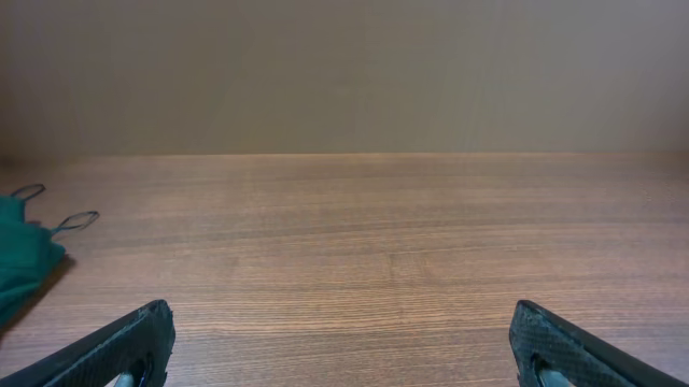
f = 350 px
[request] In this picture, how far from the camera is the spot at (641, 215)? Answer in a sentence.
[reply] The spot at (641, 215) has a depth from the camera of 0.456 m.
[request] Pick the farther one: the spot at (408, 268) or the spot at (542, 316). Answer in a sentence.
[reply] From the camera's viewpoint, the farther of the spot at (408, 268) and the spot at (542, 316) is the spot at (408, 268).
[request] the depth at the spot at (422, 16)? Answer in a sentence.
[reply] The z-distance from the camera to the spot at (422, 16) is 0.518 m.
